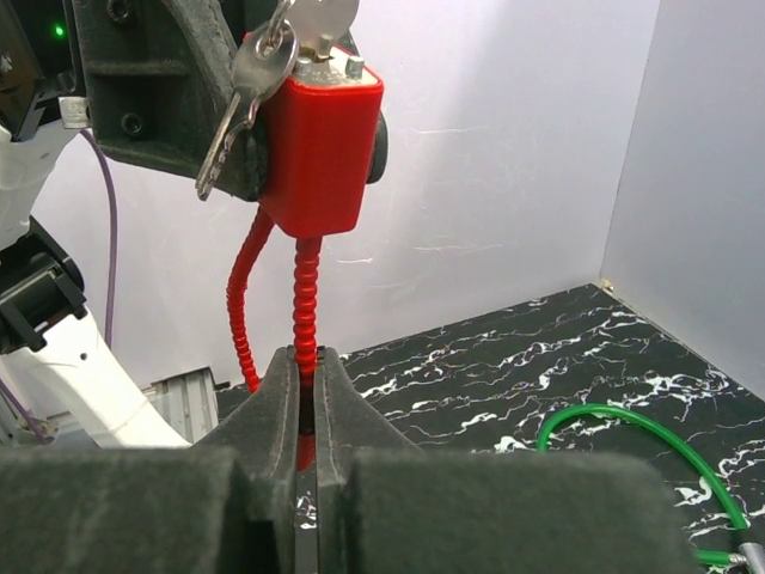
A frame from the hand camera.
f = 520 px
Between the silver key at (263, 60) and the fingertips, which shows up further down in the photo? the fingertips
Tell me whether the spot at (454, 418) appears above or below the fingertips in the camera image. below
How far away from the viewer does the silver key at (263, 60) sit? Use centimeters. 8.8 cm
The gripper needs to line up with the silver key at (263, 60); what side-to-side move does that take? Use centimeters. left: 0.7 cm
